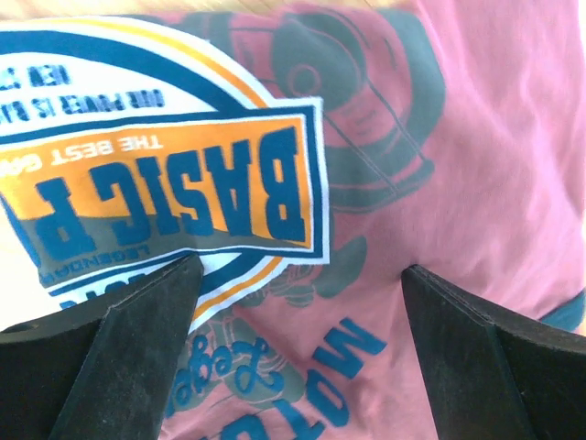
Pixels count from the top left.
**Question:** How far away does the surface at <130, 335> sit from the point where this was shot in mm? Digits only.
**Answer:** 94

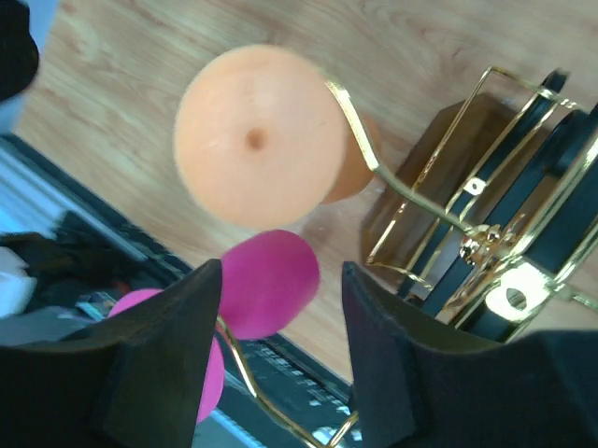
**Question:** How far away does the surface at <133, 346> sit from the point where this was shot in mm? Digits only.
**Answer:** 69

